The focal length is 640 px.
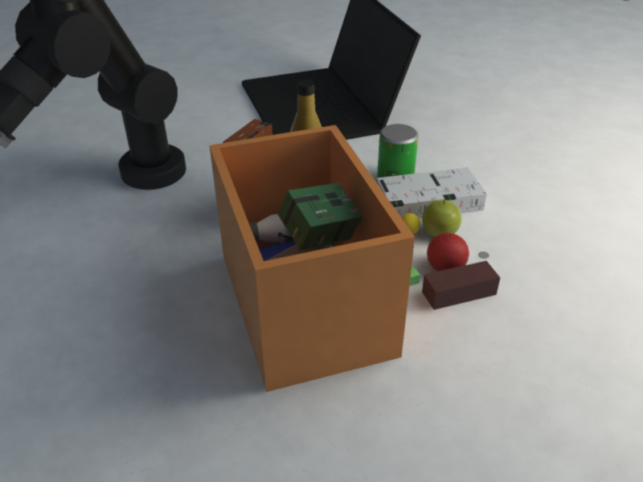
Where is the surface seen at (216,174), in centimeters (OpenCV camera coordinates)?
(-15.4, -9.7, 94.7)

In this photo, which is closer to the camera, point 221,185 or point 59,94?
point 221,185

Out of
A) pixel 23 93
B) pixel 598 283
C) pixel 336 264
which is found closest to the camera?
pixel 336 264

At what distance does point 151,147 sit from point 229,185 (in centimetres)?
42.2

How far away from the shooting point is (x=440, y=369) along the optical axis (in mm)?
908

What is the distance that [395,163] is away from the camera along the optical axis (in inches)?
48.01

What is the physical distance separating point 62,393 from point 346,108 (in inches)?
36.04

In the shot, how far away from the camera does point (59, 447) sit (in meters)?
0.811

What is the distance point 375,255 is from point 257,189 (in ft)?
1.008

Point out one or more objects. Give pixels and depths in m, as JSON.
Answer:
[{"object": "laptop", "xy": [348, 77], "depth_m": 1.584}, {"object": "ball", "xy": [411, 222], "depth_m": 1.123}, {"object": "block", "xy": [460, 284], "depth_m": 0.992}, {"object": "box", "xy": [319, 215], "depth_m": 0.875}]

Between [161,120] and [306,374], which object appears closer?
[306,374]

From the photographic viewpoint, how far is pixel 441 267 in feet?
3.410

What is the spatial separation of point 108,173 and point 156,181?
0.128m

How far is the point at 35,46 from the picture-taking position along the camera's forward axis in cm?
98.0

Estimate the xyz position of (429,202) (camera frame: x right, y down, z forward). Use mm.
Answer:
(196, -69, 1169)

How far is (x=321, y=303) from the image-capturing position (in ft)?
2.650

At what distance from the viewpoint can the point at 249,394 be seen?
0.875 m

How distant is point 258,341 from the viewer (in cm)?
85.0
